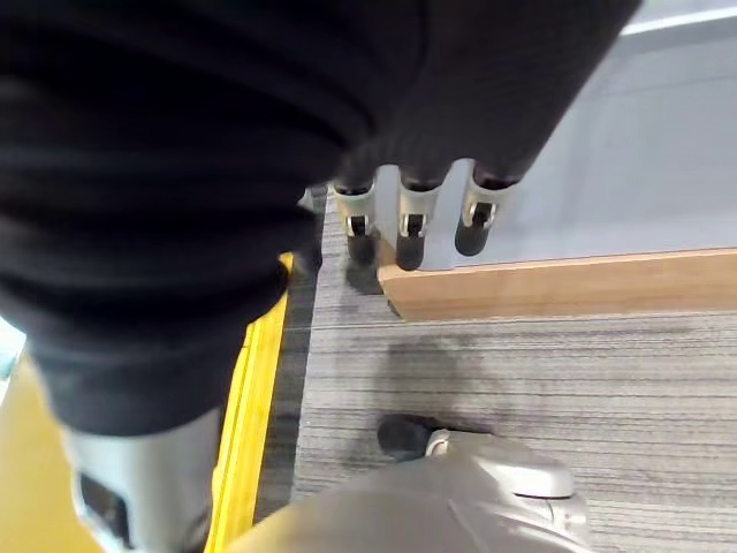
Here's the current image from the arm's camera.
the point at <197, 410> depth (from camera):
69 mm
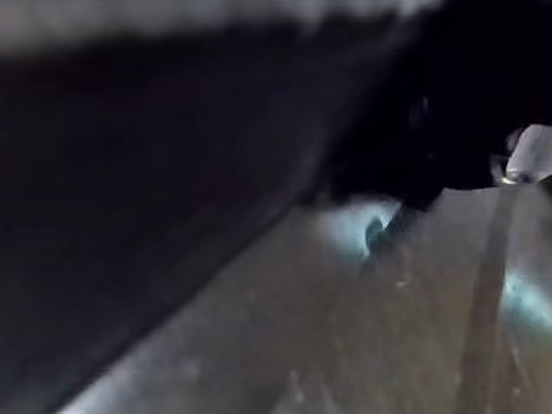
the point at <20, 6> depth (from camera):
84 mm
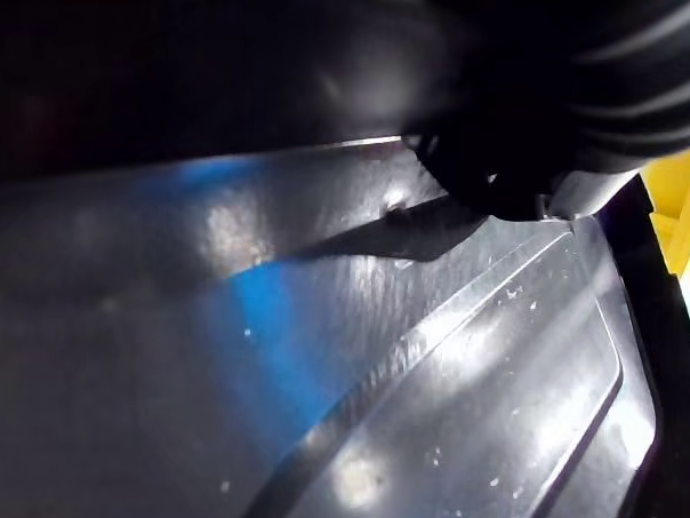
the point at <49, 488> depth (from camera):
40 mm
